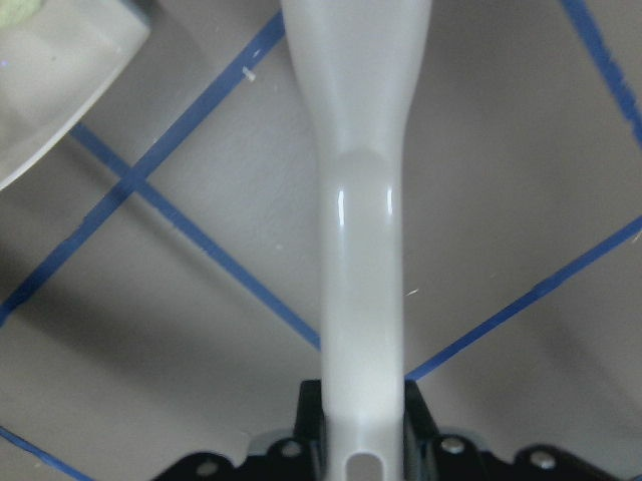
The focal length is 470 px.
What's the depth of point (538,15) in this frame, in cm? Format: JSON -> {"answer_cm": 24.0}
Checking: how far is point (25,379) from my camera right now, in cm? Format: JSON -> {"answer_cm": 33.8}
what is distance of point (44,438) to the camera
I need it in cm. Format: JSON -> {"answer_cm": 36.5}
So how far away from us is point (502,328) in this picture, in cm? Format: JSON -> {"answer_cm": 33.1}
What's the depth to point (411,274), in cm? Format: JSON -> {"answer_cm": 30.9}
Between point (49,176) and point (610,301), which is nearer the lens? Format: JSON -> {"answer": "point (49,176)"}
